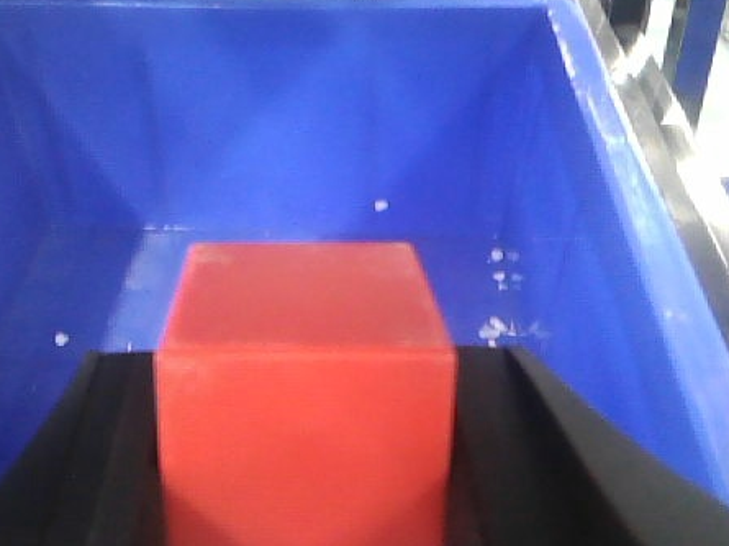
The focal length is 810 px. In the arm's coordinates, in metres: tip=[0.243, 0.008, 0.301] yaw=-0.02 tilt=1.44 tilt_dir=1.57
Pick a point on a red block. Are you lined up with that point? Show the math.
Red block: pixel (307, 415)
Going straight down, the gripper lands at: (299, 386)
Gap right in the picture ≈ 0.001 m
Gap up in the picture ≈ -0.019 m
Picture right, in the arm's axes = (cos(yaw), sin(yaw)) = (cos(-0.02), sin(-0.02)) = (1.000, -0.020)
Picture up, in the arm's axes = (-sin(yaw), cos(yaw)) = (0.020, 1.000)
Move = gap right × picture right + gap up × picture up = 0.001 × (1.000, -0.020) + (-0.019) × (0.020, 1.000) = (0.001, -0.019) m
Target = tip + move = (0.243, 0.008) + (0.001, -0.019) = (0.244, -0.011) m
Length of the move = √(0.001² + (-0.019)²) = 0.019 m
Lined up (within 0.02 m)? 0.019 < 0.02, so yes
